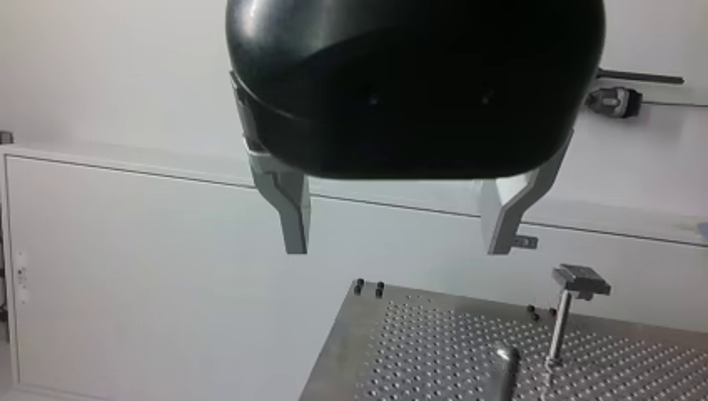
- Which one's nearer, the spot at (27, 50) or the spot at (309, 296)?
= spot at (309, 296)
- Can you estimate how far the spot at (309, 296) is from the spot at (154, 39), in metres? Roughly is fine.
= 0.9
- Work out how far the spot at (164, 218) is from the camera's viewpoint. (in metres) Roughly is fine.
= 1.3
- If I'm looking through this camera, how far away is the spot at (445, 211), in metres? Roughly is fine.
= 1.2
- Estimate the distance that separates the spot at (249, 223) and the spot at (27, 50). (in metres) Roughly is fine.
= 1.0
